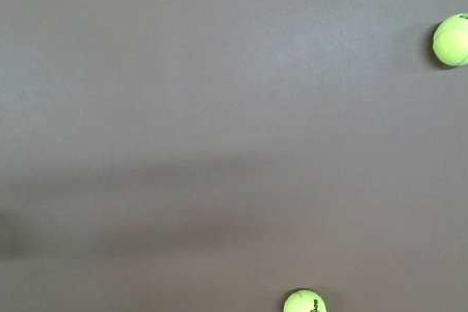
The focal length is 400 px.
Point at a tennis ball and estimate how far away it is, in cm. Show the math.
Position in the image: (461, 35)
Opposite edges: (460, 14), (460, 65)
Size in the image = 65 − 14 = 51 px
True size ≈ 6.4 cm
Depth = focal length × true size ÷ size in the image = 400 × 6.4 ÷ 51 = 50.2 cm
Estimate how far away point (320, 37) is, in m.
0.571
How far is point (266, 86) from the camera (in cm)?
58.9
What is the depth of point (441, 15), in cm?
56.0
